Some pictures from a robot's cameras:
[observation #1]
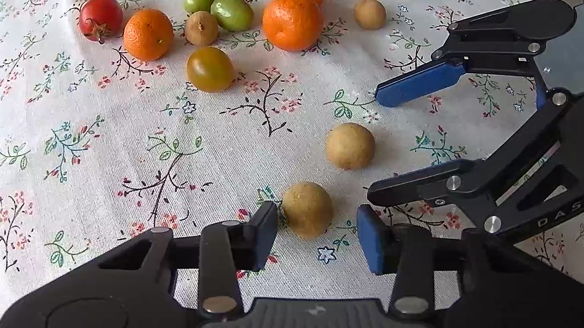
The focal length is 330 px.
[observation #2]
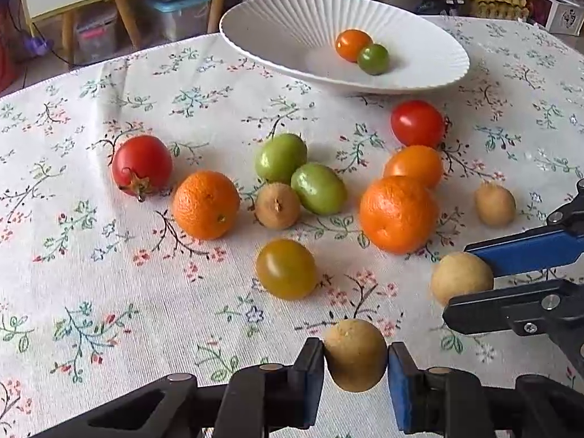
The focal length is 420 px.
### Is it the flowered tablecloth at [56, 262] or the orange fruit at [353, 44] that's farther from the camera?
The orange fruit

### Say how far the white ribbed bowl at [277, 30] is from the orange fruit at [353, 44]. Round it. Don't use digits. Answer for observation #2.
Three inches

